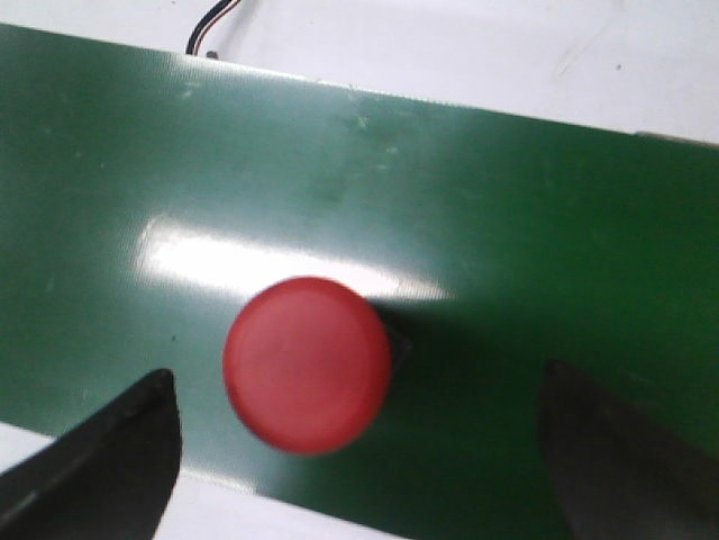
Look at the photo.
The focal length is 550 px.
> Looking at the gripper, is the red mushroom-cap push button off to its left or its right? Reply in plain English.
Relative to the end effector, the red mushroom-cap push button falls on the left.
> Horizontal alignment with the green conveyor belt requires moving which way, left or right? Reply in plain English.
In this image, the green conveyor belt sits on the gripper's right.
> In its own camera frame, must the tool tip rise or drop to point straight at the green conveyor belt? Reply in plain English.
Aiming the end effector at the green conveyor belt requires, in the camera image, a move up.
